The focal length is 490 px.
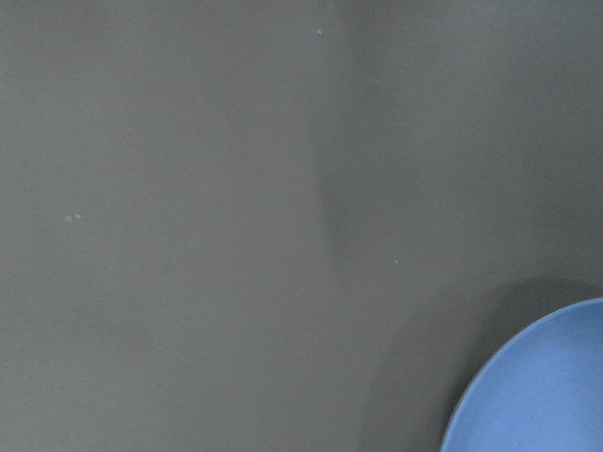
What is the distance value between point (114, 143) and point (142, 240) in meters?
0.055

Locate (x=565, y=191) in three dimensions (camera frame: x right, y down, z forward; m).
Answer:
(0.160, -0.021, 0.303)

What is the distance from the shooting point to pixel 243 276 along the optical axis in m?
0.270

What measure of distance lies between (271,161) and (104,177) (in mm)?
91

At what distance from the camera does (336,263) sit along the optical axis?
278 millimetres

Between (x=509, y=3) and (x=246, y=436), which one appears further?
(x=509, y=3)

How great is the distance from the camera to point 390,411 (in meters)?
0.274

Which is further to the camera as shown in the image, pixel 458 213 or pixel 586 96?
pixel 586 96

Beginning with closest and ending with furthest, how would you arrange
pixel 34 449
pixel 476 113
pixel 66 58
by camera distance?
1. pixel 34 449
2. pixel 66 58
3. pixel 476 113

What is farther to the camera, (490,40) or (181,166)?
(490,40)

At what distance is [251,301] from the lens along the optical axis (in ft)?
0.883

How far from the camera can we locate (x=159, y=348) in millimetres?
260

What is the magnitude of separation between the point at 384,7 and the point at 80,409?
283mm

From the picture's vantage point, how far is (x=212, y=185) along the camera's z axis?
0.895ft

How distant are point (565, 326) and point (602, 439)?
0.231 ft

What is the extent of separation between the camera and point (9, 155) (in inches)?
10.18

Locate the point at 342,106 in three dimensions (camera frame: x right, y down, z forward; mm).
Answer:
(24, -70, 288)

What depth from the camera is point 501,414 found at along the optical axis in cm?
27.7

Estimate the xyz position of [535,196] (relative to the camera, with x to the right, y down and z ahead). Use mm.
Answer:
(141, -18, 300)

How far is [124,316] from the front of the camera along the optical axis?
25.9cm

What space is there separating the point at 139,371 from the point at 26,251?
0.283 feet

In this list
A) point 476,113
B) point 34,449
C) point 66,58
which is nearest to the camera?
point 34,449

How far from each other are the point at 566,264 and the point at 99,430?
0.913ft
